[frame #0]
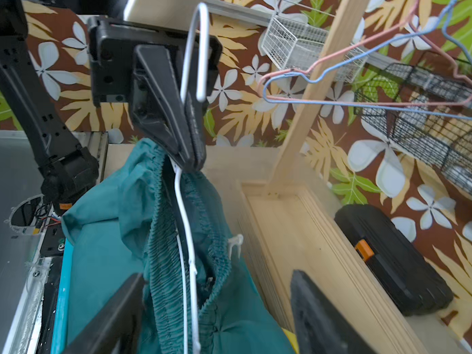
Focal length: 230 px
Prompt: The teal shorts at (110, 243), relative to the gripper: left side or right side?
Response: left

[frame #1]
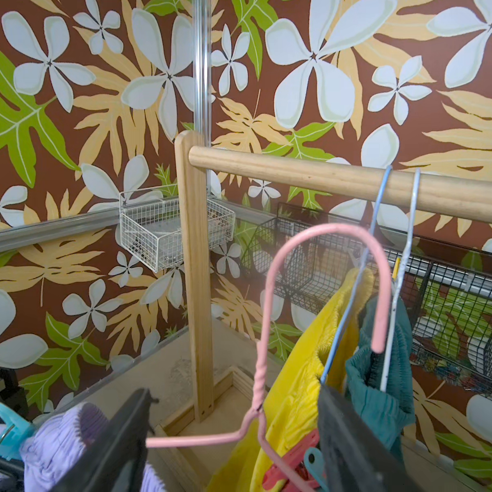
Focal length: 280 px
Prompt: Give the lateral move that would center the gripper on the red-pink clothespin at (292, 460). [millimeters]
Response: 40 right

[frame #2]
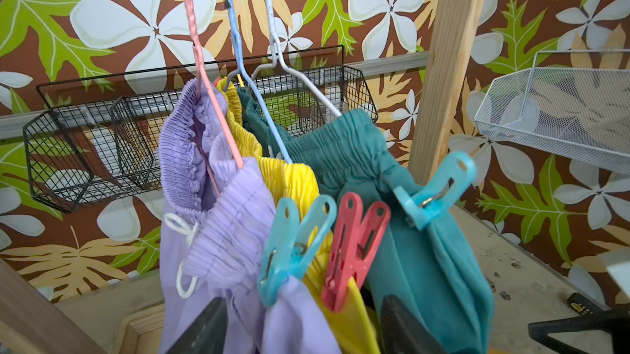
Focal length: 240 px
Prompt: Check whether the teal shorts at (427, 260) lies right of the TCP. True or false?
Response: true

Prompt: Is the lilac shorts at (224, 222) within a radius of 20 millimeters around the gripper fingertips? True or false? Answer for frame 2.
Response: false

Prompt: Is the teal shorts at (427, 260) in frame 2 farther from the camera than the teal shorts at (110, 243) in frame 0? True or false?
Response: false

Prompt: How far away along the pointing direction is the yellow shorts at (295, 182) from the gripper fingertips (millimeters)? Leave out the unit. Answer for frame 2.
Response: 64

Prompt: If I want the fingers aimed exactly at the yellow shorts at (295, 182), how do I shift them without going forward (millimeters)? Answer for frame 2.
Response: 7 left, 20 up

